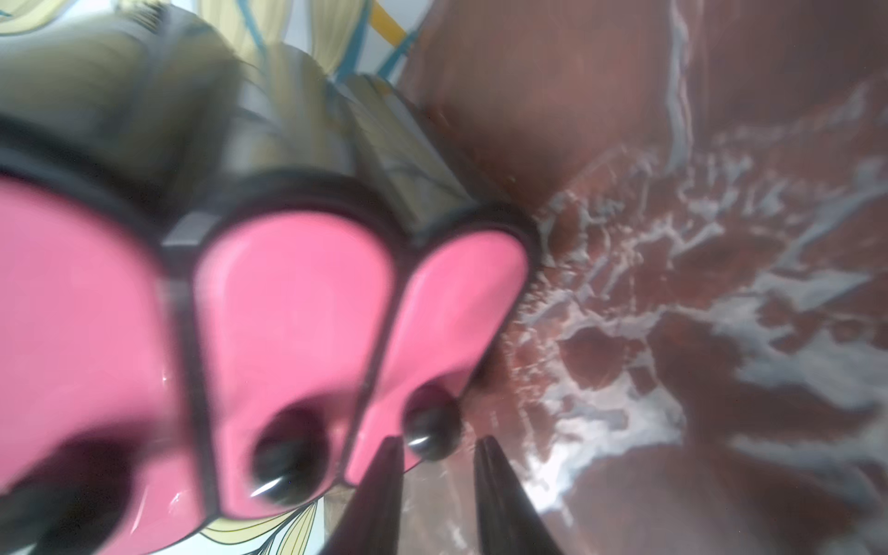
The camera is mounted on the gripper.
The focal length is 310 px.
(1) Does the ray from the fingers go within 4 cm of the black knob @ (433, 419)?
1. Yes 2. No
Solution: 1
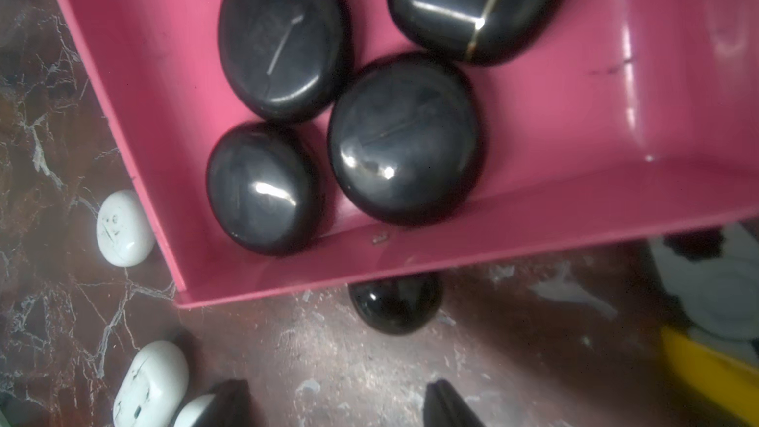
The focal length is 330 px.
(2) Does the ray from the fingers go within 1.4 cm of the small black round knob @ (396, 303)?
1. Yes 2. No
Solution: 2
